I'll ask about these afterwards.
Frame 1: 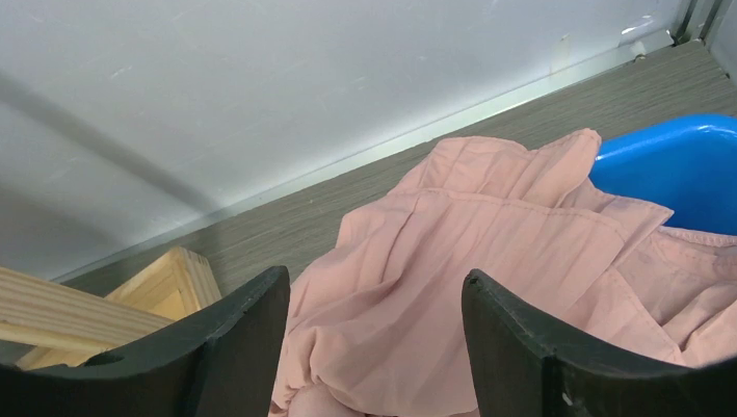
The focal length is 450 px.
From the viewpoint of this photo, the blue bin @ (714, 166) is 30 cm away.
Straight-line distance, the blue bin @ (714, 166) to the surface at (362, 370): 29 cm.
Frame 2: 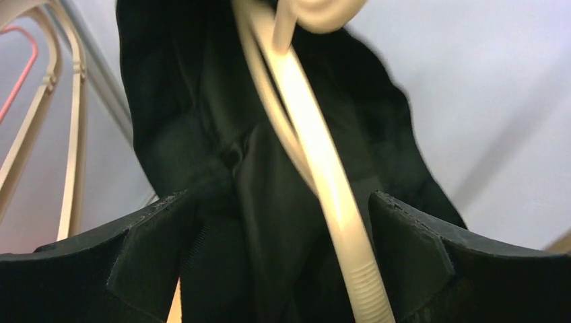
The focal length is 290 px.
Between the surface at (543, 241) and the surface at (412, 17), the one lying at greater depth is the surface at (543, 241).
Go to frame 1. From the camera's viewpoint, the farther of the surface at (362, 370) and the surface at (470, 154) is the surface at (470, 154).
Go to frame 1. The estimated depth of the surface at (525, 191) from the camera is 28 cm.
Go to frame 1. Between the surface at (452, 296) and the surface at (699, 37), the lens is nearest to the surface at (452, 296).
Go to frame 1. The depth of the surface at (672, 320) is 26 cm.
